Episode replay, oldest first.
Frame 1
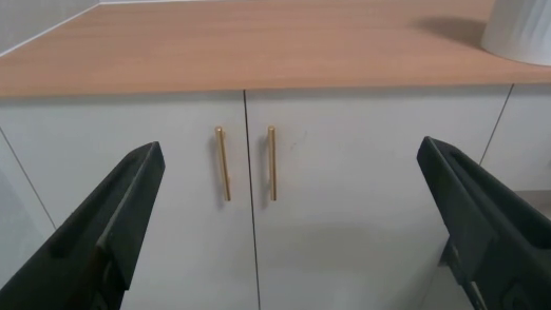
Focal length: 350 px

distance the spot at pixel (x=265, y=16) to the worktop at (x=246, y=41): 21.1 cm
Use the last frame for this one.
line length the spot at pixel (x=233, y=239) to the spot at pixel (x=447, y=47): 54.2 cm
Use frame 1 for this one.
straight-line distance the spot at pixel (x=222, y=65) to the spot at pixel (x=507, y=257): 50.4 cm
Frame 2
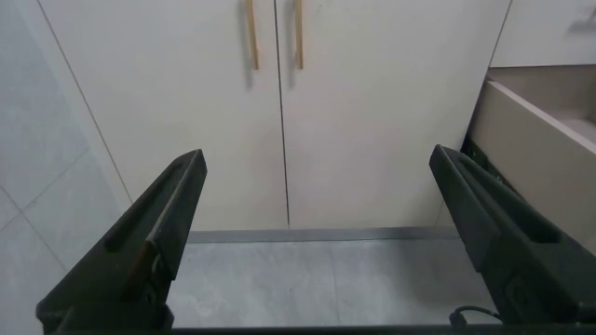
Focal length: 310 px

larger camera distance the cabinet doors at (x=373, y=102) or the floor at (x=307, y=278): The floor
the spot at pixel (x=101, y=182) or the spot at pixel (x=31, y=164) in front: The spot at pixel (x=31, y=164)
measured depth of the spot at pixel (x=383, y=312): 78.2 cm
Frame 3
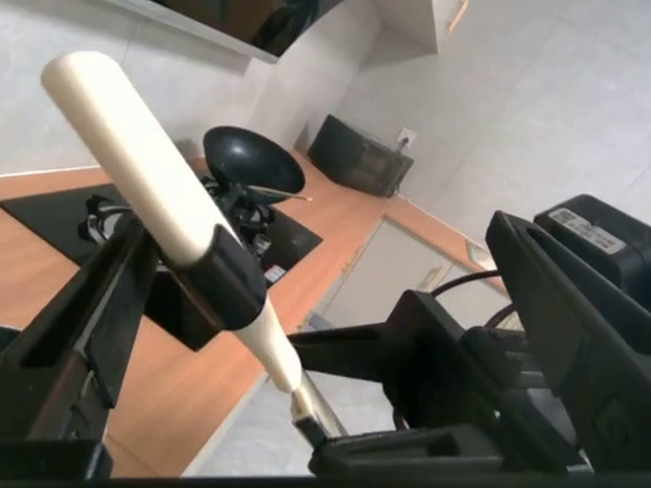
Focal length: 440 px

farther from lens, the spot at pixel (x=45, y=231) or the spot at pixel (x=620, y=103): The spot at pixel (x=620, y=103)
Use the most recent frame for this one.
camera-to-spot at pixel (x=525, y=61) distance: 168.3 cm
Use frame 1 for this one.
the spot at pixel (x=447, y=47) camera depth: 60.7 cm
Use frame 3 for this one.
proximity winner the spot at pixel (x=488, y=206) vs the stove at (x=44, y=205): The stove at (x=44, y=205)
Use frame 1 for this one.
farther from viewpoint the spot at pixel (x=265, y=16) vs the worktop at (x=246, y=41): The spot at pixel (x=265, y=16)
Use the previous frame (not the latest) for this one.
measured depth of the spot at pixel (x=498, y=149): 60.5 cm
